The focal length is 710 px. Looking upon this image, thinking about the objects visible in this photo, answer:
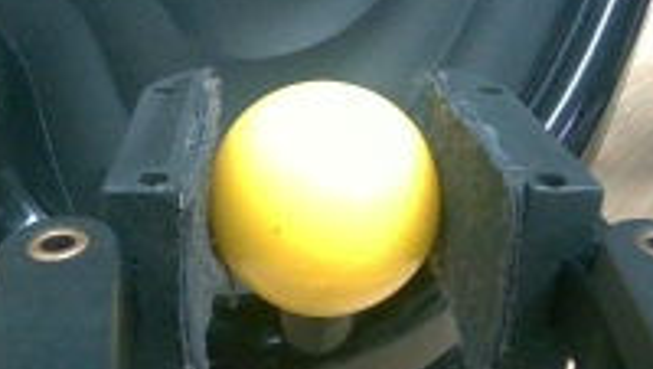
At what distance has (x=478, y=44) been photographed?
0.507ft

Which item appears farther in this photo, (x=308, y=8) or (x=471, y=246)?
(x=308, y=8)

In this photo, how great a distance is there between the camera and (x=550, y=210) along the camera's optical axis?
0.07 metres

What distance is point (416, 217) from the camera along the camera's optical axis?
8.7 cm

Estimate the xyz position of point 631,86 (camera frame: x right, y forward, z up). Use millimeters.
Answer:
(159, 384, 52)

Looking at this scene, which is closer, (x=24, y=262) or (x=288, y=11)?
(x=24, y=262)

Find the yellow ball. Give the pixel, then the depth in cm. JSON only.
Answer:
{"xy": [321, 197], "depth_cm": 7.9}

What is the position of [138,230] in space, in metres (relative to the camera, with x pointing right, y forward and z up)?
(-0.019, 0.070, -0.005)

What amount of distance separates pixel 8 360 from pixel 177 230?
2.0cm

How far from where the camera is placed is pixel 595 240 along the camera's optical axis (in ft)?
0.24

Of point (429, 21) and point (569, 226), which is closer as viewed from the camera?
point (569, 226)

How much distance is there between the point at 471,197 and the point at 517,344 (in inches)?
0.65

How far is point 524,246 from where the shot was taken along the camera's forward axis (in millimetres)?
74

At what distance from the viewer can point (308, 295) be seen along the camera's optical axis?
3.37 inches

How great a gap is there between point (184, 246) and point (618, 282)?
0.04m

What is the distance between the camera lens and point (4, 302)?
0.198 feet

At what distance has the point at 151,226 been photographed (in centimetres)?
6.9
